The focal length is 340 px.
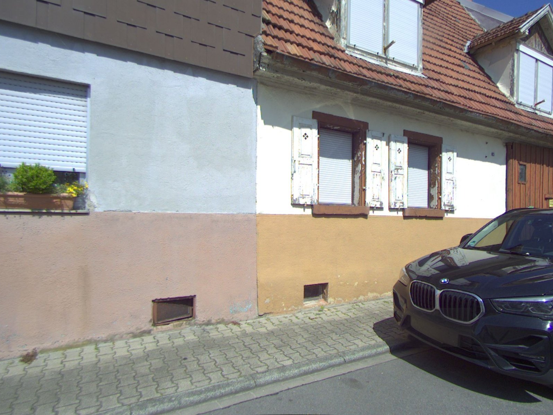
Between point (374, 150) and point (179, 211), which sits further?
point (374, 150)

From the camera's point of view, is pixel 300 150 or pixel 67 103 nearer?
pixel 67 103

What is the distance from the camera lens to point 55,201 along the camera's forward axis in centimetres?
360

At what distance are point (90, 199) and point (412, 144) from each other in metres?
5.42

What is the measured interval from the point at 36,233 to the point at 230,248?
6.68 ft

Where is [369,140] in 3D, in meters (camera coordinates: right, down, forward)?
(1.57, -1.07, 5.60)

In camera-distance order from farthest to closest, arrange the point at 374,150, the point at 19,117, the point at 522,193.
the point at 522,193
the point at 374,150
the point at 19,117

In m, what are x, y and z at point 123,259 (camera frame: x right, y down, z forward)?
(-1.70, 0.56, 3.91)

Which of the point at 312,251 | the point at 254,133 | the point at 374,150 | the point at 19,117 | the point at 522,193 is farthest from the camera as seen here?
the point at 522,193

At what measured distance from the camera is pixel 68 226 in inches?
145

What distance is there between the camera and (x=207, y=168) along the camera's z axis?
4385 mm

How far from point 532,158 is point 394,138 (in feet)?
15.6

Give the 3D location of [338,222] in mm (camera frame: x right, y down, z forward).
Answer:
(991, 236, 5323)

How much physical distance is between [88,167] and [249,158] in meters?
1.86

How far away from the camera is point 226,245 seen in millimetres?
4457

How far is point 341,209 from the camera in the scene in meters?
5.29

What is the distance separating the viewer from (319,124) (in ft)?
17.6

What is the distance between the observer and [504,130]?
282 inches

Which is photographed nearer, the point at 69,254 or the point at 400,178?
the point at 69,254

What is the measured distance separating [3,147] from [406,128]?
226 inches

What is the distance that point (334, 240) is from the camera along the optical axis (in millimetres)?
5211

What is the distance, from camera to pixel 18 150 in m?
3.59

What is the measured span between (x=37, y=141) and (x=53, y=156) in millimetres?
199
